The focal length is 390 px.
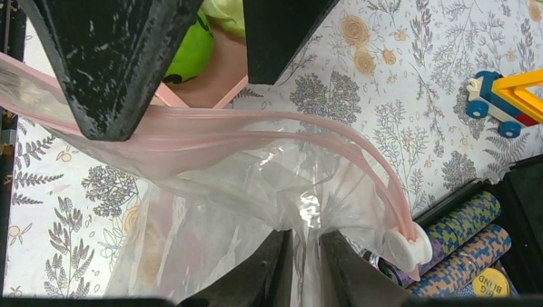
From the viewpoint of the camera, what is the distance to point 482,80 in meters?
0.504

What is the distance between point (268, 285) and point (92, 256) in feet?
1.043

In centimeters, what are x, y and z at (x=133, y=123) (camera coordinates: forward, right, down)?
(9.9, -3.3, -0.7)

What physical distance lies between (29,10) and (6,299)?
0.248ft

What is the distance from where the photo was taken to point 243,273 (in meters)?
0.094

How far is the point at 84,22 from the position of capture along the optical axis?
0.087 metres

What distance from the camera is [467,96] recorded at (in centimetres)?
52.8

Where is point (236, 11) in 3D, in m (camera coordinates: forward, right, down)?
(0.372, -0.031, -0.129)

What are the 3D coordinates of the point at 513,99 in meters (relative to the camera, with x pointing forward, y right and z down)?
(0.475, 0.307, -0.069)

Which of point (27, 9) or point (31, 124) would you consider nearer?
point (27, 9)

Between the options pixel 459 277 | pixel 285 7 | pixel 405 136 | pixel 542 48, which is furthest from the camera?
pixel 542 48

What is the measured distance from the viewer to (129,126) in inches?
3.89

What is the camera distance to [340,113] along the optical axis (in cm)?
46.0

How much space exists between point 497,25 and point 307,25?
1.771 ft

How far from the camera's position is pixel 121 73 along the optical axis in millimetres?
89

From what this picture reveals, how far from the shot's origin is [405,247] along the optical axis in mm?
127

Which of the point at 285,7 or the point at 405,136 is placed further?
the point at 405,136

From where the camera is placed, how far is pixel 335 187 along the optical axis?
0.441 ft

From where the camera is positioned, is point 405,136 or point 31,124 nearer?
point 31,124

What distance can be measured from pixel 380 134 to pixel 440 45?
169mm

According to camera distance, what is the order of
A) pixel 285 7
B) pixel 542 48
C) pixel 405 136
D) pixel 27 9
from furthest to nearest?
1. pixel 542 48
2. pixel 405 136
3. pixel 285 7
4. pixel 27 9

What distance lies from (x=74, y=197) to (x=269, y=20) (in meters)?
0.275

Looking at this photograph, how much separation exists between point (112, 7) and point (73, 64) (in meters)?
0.019
